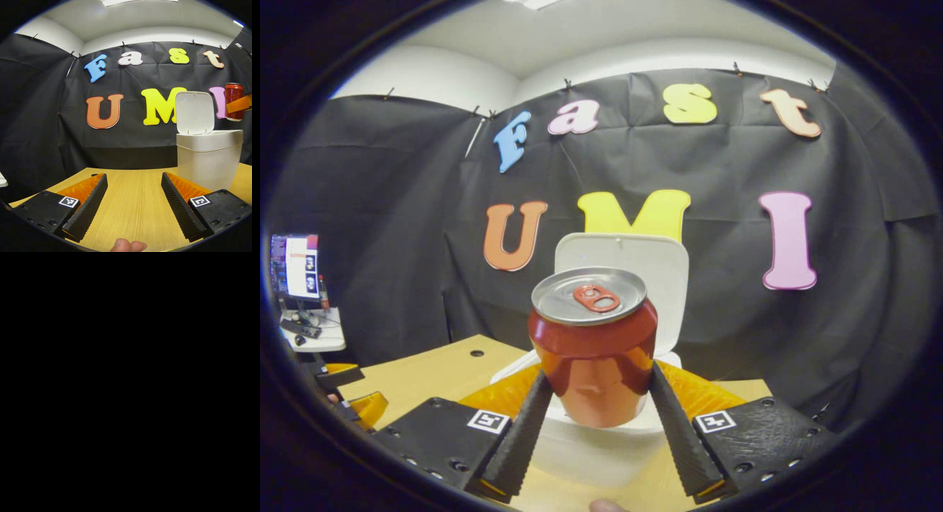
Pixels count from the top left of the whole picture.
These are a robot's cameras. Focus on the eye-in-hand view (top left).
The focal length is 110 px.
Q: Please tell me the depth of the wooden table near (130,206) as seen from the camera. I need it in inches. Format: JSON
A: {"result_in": 11.4}
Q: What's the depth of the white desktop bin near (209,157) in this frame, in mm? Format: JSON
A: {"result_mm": 206}
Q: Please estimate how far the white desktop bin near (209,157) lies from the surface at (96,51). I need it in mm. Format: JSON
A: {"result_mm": 1382}
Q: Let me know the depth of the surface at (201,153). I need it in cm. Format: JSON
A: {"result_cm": 21.8}
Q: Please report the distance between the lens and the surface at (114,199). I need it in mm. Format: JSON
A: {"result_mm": 343}
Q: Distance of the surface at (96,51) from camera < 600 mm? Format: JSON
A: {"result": false}
